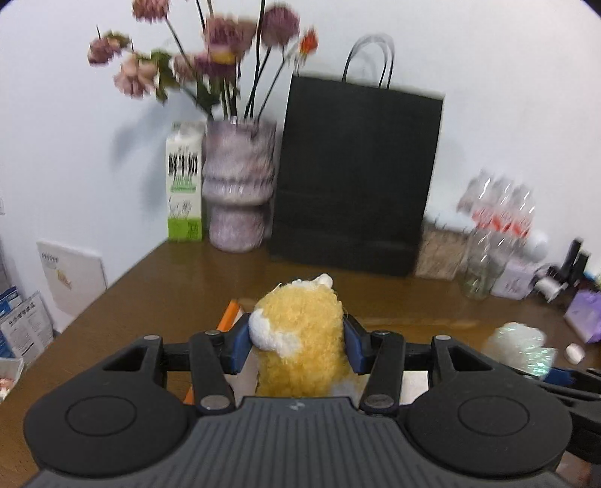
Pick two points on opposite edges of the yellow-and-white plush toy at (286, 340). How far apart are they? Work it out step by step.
True size: about 4.2 cm
Edge pixels: (254, 344), (343, 335)
Size in pixels = sqrt((343 - 254)^2 + (344 - 335)^2) = 89 px
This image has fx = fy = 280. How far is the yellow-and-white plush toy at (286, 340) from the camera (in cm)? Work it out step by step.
Distance = focal length * true size / size in pixels = 280 * 4.2 / 89 = 13.2 cm
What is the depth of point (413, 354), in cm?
9.5
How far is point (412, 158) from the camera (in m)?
0.407
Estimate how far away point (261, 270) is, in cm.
47.0
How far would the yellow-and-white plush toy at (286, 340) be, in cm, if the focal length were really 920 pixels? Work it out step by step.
Distance = focal length * true size / size in pixels = 920 * 4.2 / 89 = 43.4 cm
